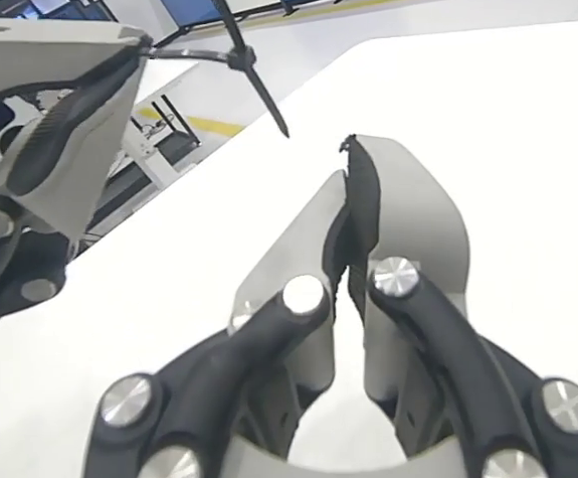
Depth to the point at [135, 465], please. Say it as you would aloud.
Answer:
Seven centimetres
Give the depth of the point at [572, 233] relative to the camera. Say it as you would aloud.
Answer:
Twenty-three centimetres
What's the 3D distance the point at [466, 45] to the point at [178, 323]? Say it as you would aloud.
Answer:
Thirty-eight centimetres
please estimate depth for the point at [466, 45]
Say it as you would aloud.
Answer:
Forty-three centimetres
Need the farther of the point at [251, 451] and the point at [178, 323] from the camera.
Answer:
The point at [178, 323]
